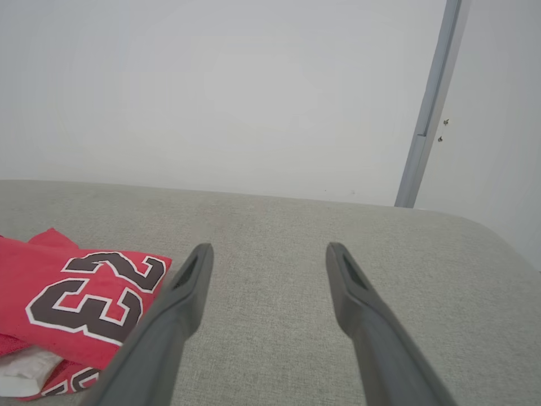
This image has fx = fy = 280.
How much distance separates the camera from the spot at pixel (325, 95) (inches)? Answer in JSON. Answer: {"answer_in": 23.2}
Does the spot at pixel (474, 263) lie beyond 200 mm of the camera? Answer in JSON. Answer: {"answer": true}
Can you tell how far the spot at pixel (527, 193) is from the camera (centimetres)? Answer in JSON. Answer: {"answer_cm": 69.6}
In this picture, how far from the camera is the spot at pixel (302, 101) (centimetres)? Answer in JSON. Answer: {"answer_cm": 59.9}
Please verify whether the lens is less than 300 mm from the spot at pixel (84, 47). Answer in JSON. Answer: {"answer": false}
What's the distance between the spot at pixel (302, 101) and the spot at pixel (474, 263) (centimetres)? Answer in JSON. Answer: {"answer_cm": 42.8}
